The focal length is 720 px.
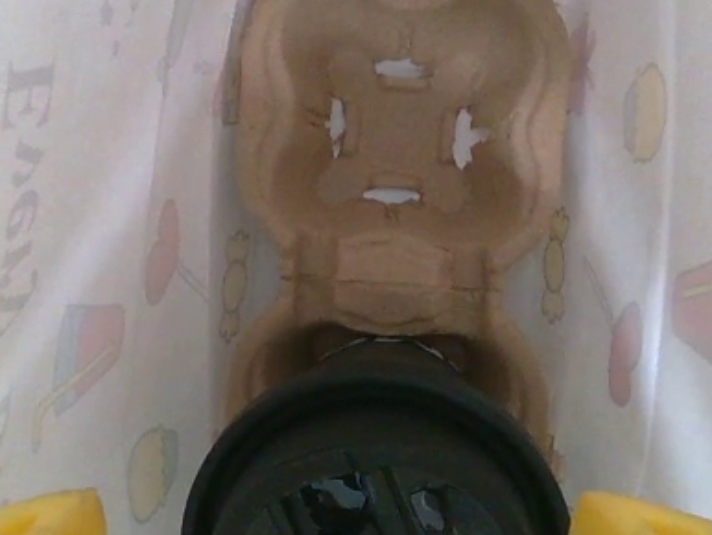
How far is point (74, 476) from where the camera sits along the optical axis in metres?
0.147

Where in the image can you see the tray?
[395, 78]

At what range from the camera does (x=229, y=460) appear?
0.477ft

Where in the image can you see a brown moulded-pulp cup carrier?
[395, 133]

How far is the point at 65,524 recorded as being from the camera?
7.9 centimetres

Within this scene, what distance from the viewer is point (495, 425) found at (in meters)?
0.141

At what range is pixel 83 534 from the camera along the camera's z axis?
0.084 m
